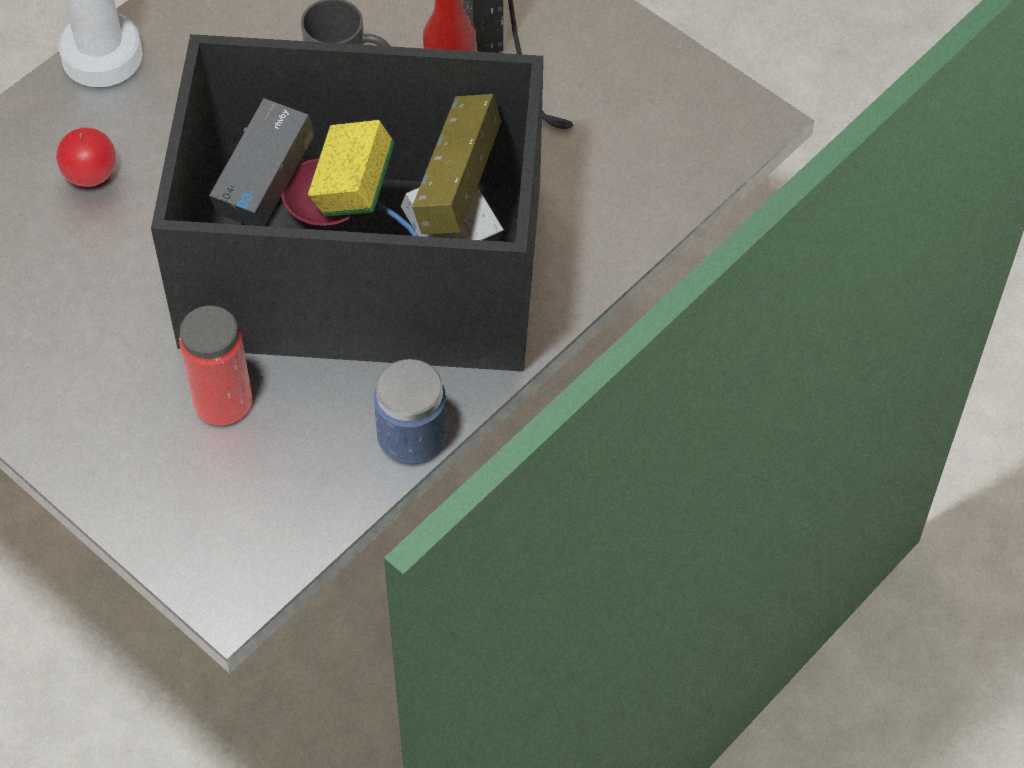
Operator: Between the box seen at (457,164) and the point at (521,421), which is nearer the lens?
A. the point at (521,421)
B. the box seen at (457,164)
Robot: B
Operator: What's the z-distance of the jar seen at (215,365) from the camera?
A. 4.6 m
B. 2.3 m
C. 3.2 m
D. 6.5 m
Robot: B
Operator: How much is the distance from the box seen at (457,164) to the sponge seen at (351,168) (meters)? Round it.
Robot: 0.1 m
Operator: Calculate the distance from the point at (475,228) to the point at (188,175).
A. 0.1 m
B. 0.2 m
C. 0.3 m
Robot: C
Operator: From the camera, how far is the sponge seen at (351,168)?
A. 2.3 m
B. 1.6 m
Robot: A
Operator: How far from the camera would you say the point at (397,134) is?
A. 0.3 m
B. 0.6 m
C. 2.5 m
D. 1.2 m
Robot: C
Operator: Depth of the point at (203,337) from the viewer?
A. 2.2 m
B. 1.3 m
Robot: A
